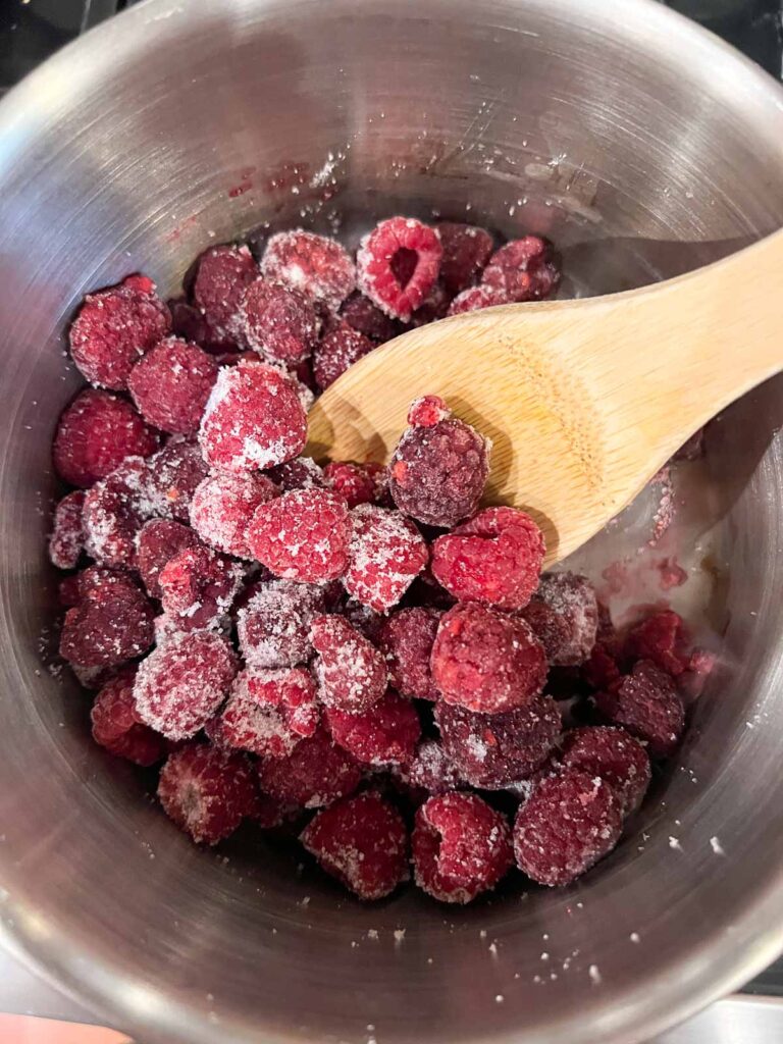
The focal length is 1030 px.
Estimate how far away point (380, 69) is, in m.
0.22
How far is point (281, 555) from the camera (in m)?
0.21
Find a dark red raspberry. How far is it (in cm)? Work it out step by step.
Position in the image: (438, 472)
Edge pixels: (417, 519), (463, 423)
Size in the image = √((463 − 417)² + (519 − 423)²) = 106 px
Real size ≈ 2.1 cm
Depth = focal length × real size ÷ size in the image = 1030 × 2.1 ÷ 106 = 20.4 cm
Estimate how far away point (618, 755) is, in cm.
21.3
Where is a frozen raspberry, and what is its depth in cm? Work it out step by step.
Position in the image: (499, 741)
Edge pixels: (444, 747), (559, 734)
Size in the image = √((559 − 444)² + (747 − 734)²) = 116 px
Real size ≈ 2.4 cm
Depth = focal length × real size ÷ size in the image = 1030 × 2.4 ÷ 116 = 21.3 cm
